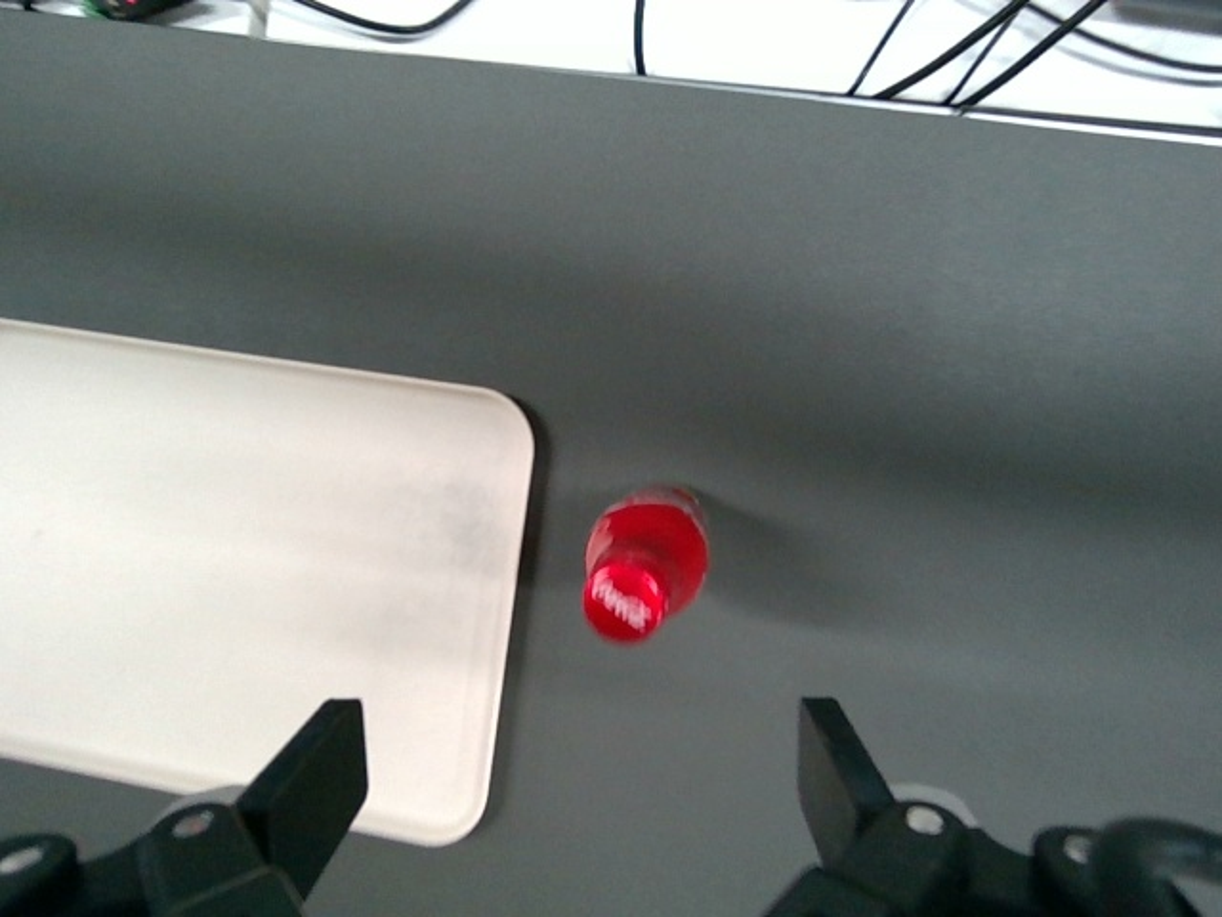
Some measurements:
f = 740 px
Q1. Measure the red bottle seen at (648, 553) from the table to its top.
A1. 175 mm.

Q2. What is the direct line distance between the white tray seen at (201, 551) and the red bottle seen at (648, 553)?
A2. 316 mm.

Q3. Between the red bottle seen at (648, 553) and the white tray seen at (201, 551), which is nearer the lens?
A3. The red bottle.

